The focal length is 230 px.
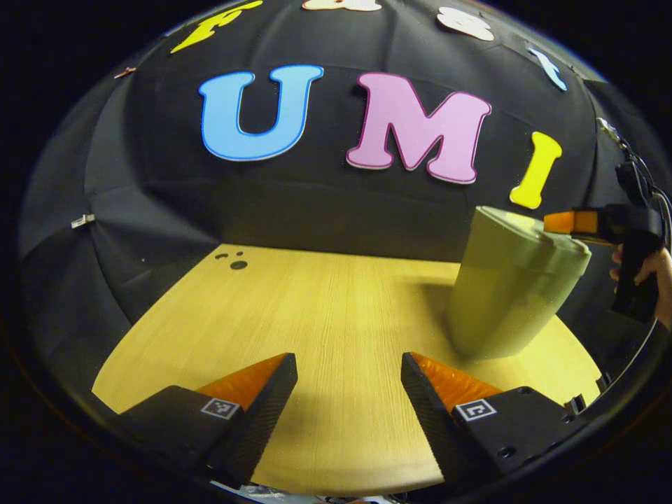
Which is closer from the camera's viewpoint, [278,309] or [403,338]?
[403,338]

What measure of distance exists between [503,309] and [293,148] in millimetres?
588

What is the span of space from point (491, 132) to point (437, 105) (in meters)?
0.164

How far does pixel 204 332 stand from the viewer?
1.217 feet

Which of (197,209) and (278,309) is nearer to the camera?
(278,309)

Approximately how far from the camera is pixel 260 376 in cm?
10.7

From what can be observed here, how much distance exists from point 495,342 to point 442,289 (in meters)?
0.292

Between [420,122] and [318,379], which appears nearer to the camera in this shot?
[318,379]

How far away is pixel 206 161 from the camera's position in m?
0.520

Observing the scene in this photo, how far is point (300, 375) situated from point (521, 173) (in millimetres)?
774

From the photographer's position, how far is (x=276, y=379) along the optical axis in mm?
104

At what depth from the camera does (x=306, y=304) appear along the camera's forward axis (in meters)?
0.495

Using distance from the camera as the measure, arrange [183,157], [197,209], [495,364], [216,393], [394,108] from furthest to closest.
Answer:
1. [197,209]
2. [183,157]
3. [394,108]
4. [495,364]
5. [216,393]

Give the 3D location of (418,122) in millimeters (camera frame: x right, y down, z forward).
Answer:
(196, -361, 432)

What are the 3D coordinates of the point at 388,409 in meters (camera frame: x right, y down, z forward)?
(0.075, 0.267, 0.250)

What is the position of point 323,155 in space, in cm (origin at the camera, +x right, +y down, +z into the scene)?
(-3.3, -27.7, 51.6)

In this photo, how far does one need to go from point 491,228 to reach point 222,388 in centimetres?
38.2

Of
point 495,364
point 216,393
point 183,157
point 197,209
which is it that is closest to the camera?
point 216,393

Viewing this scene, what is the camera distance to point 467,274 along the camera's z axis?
370mm

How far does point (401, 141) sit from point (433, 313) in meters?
0.477

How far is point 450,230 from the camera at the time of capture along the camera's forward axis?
588 millimetres

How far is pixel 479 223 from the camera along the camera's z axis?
0.335 meters

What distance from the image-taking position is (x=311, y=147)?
505mm
